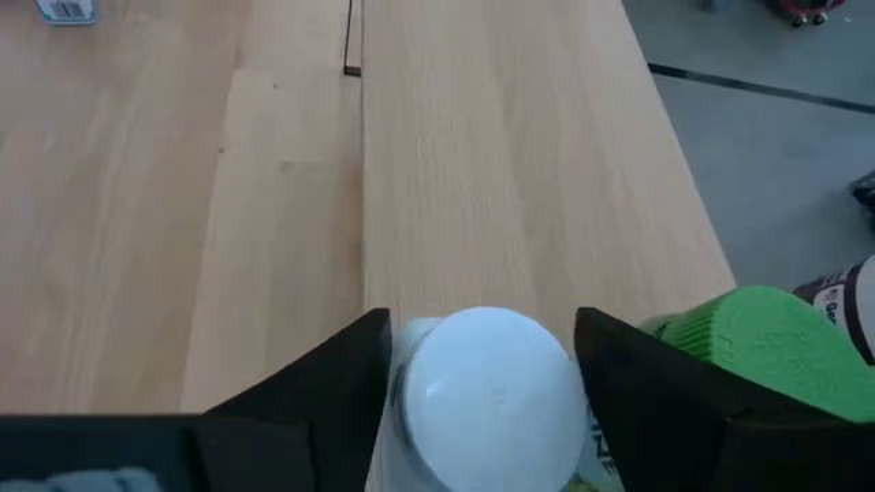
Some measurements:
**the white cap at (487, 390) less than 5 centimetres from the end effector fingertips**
Yes

